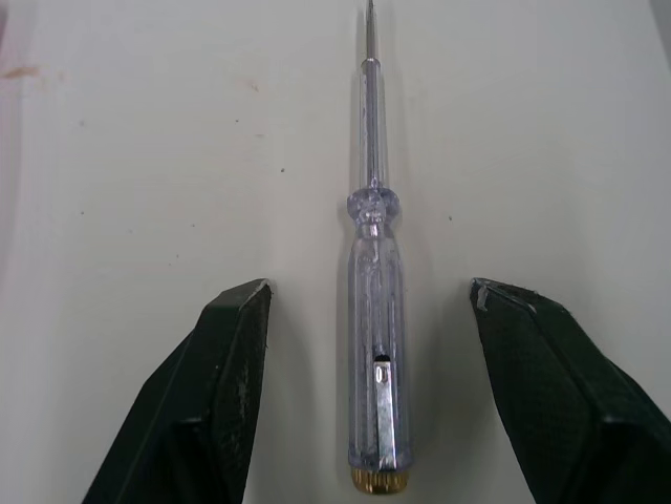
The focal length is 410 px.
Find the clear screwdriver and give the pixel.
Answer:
(374,316)

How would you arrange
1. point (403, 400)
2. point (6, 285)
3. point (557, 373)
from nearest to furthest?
point (557, 373), point (403, 400), point (6, 285)

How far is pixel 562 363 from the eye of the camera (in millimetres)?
65

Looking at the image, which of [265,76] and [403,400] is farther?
[265,76]

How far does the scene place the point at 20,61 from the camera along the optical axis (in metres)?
0.130

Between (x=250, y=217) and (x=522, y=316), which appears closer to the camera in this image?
(x=522, y=316)

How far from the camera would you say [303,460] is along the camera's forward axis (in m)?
0.095

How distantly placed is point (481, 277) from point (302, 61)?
0.080 metres

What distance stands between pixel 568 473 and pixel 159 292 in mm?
97

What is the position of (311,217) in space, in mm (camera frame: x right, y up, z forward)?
(-7, 9, 111)

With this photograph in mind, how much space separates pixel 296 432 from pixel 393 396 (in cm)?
2.6

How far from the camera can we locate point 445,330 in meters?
0.101

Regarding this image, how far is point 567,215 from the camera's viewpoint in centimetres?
10.6

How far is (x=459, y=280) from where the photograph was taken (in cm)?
10.3

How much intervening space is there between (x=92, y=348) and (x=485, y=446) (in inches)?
3.90

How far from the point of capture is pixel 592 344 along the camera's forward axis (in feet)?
0.220

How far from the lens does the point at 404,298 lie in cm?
9.9

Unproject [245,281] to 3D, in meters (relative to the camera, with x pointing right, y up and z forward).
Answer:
(-0.024, -0.007, 0.108)
